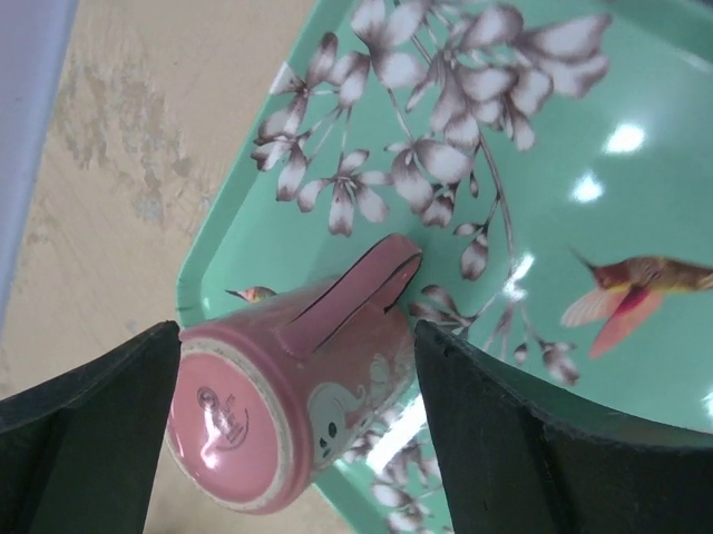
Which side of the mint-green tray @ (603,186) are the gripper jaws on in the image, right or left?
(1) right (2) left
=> 2
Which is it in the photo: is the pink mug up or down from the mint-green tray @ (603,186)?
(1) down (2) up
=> 1
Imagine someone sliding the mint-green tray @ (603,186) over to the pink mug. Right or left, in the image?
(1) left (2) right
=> 1
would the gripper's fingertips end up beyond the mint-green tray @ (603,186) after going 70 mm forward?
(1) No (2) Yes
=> 1
